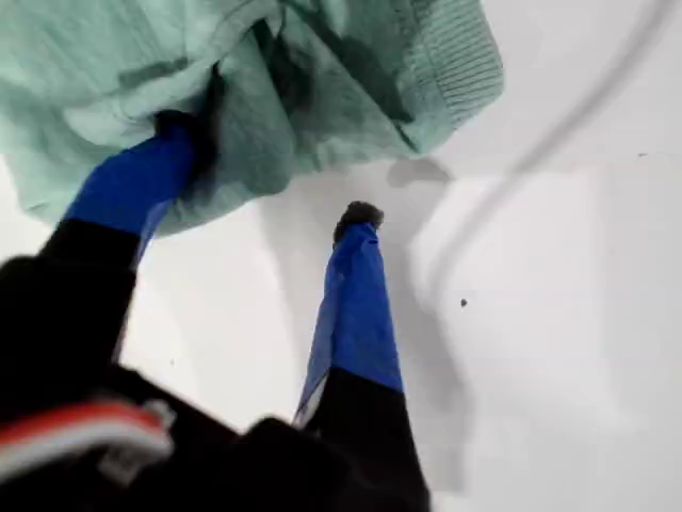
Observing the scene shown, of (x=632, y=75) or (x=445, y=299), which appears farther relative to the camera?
(x=445, y=299)

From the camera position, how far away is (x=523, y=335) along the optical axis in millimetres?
183

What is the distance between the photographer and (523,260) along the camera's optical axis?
167mm

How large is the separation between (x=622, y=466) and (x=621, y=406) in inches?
1.32

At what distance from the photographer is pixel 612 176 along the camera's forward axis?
0.475 feet

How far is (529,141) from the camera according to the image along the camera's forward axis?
14.6cm

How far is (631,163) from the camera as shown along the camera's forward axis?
14.1 centimetres

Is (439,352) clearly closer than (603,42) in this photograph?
No

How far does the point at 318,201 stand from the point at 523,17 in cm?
8.1

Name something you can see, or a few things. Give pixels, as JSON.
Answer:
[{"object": "tshirt", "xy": [320, 74]}]

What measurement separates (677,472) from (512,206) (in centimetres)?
12.8

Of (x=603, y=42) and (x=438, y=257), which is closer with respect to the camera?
(x=603, y=42)

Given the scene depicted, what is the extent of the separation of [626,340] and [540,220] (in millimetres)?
53

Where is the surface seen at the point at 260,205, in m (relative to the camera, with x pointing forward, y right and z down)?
(0.185, -0.027, -0.018)

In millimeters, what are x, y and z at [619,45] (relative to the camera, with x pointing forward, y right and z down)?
(127, 68, -51)

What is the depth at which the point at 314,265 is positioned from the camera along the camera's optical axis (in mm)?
192

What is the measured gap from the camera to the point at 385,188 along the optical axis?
166 millimetres

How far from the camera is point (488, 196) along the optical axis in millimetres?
158
